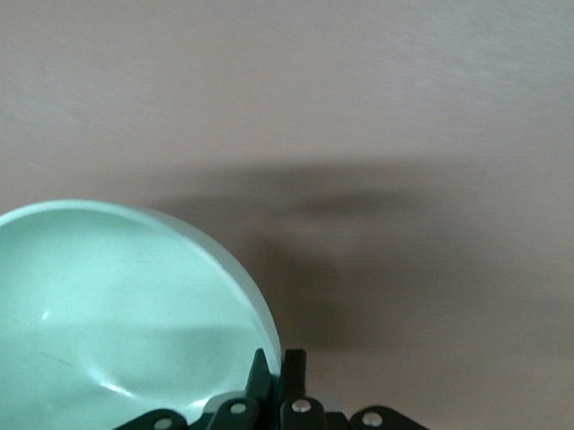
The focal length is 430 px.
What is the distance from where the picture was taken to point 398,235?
0.745 ft

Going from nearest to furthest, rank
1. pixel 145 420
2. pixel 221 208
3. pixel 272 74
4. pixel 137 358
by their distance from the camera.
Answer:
pixel 145 420 → pixel 137 358 → pixel 272 74 → pixel 221 208

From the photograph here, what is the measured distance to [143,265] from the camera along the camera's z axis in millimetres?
180

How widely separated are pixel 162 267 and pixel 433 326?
0.485 feet

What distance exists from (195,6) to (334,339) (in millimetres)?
200

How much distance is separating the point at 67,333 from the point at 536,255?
224 millimetres

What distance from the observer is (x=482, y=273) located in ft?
0.72

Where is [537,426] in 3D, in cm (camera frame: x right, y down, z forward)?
(14.0, 11.8, 23.0)

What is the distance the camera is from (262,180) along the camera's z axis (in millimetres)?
240

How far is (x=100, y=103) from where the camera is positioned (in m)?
0.26

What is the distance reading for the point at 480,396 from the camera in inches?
9.22

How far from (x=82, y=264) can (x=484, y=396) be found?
0.714ft

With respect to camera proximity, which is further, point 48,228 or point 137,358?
point 137,358

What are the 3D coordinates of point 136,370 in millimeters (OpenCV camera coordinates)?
(-66, 69, 192)

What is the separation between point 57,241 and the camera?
0.17 meters

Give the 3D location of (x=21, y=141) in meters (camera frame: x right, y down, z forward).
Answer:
(-0.165, -0.046, 0.274)

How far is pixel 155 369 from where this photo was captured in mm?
192

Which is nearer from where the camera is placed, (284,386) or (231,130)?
(284,386)

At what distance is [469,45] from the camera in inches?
7.89

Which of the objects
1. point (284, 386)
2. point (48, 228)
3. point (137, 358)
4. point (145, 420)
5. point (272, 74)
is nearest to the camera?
point (145, 420)

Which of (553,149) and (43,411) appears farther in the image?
(553,149)

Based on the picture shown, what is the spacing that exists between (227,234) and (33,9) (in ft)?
0.56

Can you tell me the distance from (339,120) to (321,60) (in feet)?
0.10
